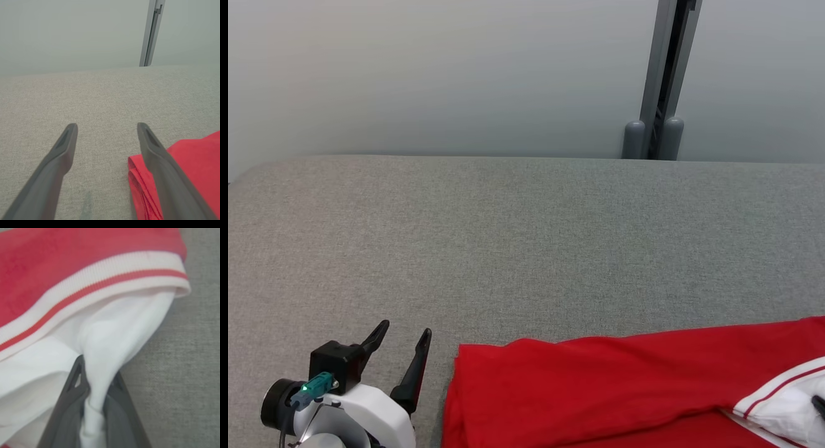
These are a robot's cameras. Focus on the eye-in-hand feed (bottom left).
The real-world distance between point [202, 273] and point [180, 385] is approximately 58 millimetres.
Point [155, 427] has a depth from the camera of 92 millimetres.
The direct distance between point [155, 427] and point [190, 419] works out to 15 millimetres.
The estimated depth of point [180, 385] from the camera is 96 millimetres.
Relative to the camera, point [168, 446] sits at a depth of 90 millimetres.
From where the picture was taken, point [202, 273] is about 109 millimetres away.
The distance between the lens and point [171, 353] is 99 millimetres.
